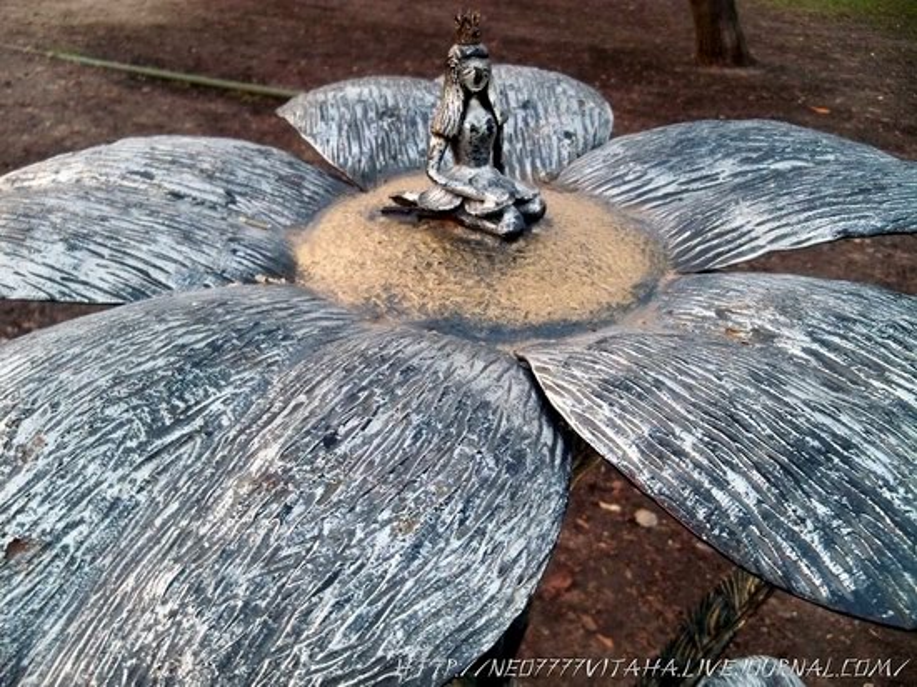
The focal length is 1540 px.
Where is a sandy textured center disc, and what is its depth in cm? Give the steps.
Location: (481, 265)
Edge pixels: (297, 259), (661, 272)
Span in pixels = sqrt((661 - 297)^2 + (272 - 259)^2) = 364 px
True span ≈ 20.8 cm
Distance from the camera = focal length * true span / span in pixels = 1540 * 20.8 / 364 = 88.0 cm
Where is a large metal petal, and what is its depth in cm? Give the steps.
Location: (405, 112)
Edge pixels: (282, 115), (609, 119)
Span in pixels = sqrt((609 - 282)^2 + (119 - 115)^2) = 327 px
True span ≈ 22.3 cm
Distance from the camera = focal length * true span / span in pixels = 1540 * 22.3 / 327 = 105.0 cm
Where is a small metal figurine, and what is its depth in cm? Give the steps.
Location: (472, 149)
Edge pixels: (457, 17), (481, 229)
Span in pixels = sqrt((481 - 457)^2 + (229 - 17)^2) = 213 px
True span ≈ 12.5 cm
Distance from the camera = focal length * true span / span in pixels = 1540 * 12.5 / 213 = 90.4 cm
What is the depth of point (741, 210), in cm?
91.4
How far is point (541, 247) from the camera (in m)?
0.891
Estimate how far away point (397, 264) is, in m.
0.881
